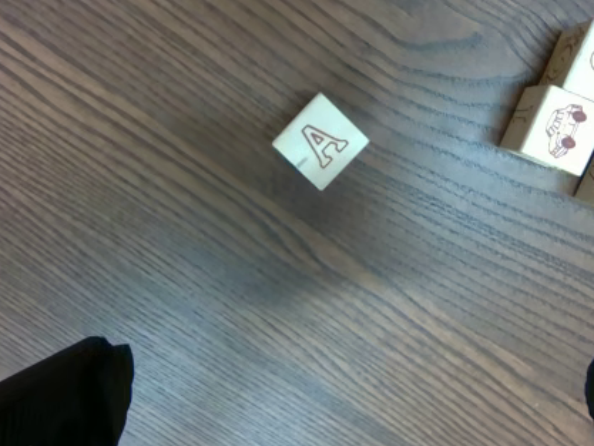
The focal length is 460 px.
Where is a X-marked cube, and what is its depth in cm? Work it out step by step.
Location: (319, 143)
Edge pixels: (296, 166), (345, 117)
Apparent span = sqrt((345 - 296)^2 + (166 - 117)^2) = 69 px
Physical span: about 2.9 cm
Depth = focal length * physical span / apparent span = 460 * 2.9 / 69 = 19.3 cm
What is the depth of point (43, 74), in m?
0.217
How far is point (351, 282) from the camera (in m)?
0.237
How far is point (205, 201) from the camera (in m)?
0.228
